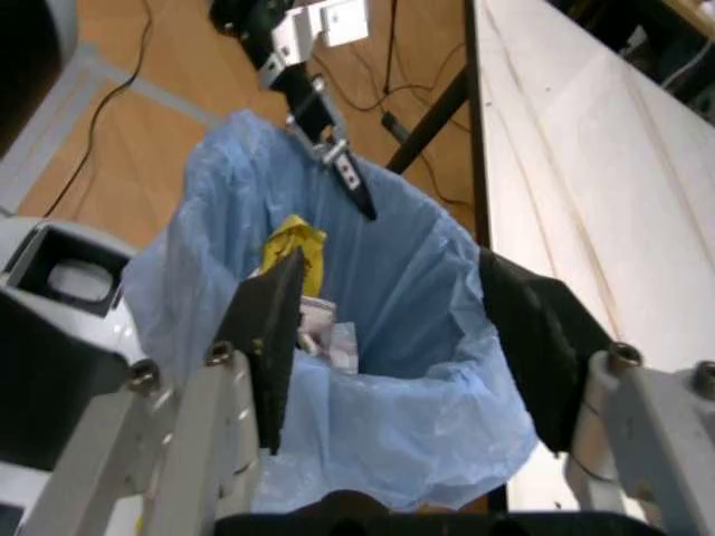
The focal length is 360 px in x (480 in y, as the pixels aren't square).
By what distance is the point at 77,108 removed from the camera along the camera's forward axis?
1.148 meters

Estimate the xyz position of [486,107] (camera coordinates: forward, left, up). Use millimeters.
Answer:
(558, -204, 190)

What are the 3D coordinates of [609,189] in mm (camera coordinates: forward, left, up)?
(611, -434, 106)

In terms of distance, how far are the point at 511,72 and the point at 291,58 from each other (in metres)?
0.459

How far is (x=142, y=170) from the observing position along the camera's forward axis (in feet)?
3.797

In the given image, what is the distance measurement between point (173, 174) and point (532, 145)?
1082 mm

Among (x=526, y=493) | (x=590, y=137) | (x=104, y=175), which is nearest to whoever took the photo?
(x=526, y=493)

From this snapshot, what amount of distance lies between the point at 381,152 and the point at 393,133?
128mm

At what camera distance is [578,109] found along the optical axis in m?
0.687

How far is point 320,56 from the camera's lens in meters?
1.702

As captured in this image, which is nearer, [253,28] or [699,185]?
[253,28]

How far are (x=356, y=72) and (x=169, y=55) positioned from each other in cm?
83.3

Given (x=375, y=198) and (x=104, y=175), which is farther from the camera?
(x=104, y=175)

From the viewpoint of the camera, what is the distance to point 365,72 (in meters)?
1.802

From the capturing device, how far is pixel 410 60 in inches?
78.79

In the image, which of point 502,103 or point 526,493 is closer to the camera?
point 526,493

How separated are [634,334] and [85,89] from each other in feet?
5.028

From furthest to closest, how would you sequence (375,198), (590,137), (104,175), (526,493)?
(104,175)
(590,137)
(375,198)
(526,493)

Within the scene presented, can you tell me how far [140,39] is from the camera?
134.3cm

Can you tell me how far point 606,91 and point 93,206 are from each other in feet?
4.438

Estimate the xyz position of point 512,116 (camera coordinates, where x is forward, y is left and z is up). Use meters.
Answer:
(0.579, -0.253, 0.187)

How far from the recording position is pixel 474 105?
1.835ft

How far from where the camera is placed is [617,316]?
0.476m
